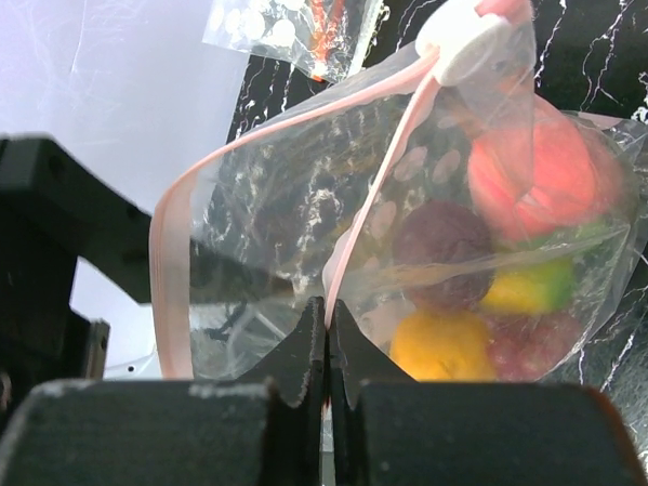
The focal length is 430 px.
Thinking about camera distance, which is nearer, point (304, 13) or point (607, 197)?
point (607, 197)

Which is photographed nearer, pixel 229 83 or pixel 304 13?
pixel 304 13

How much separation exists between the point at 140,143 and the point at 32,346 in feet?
1.890

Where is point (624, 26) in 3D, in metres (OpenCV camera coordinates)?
(0.229, -0.165, 0.319)

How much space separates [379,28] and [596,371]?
0.408 m

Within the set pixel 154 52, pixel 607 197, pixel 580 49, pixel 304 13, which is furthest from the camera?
pixel 154 52

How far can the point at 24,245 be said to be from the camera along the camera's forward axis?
0.449 feet

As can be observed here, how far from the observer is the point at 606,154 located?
296 millimetres

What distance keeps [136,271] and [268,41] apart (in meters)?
0.415

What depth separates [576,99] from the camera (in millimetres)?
339

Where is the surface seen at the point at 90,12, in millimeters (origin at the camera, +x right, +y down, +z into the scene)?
(-297, -293, 545)

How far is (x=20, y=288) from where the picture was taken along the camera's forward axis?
132 mm

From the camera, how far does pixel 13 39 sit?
509 millimetres

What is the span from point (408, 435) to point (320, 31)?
523 millimetres

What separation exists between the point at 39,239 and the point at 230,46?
1.533 ft

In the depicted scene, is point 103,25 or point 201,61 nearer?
point 103,25

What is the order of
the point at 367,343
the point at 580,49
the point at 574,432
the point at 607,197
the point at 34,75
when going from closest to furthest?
the point at 574,432
the point at 367,343
the point at 607,197
the point at 580,49
the point at 34,75

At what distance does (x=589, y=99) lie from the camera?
0.332m

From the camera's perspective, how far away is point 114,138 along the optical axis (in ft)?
2.035

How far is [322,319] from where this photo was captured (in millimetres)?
121

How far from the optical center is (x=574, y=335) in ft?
1.020

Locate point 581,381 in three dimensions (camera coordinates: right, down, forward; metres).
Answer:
(0.200, 0.108, 0.320)

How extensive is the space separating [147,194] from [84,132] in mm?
128
